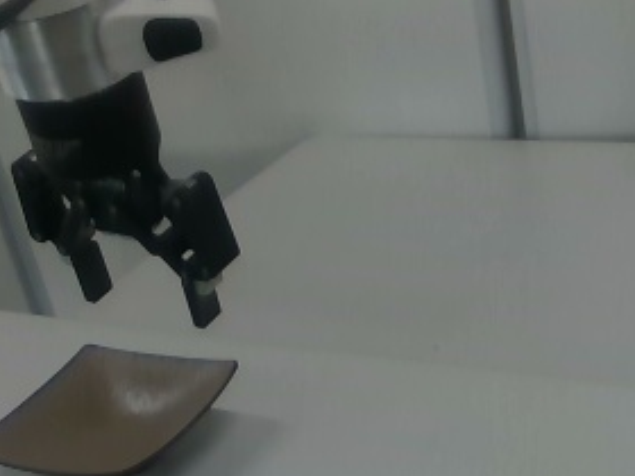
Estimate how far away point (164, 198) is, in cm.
82.6
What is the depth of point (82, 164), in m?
0.80
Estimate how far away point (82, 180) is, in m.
0.81
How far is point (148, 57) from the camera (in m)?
0.77
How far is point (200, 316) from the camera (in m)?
0.87
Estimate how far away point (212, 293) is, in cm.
86.7
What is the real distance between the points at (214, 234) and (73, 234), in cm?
9.8
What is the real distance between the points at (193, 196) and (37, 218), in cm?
13.6
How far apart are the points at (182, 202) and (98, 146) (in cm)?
5.7
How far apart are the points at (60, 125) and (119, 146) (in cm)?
3.5
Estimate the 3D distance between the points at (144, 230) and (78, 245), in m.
0.08
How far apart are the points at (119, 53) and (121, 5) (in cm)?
2.6
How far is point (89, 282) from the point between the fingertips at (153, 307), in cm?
4.7
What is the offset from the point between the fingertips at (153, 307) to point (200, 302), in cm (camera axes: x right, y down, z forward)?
3.7, 0.1, -3.9
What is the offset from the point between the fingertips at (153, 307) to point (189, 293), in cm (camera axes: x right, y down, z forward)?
3.1, -0.4, -4.6
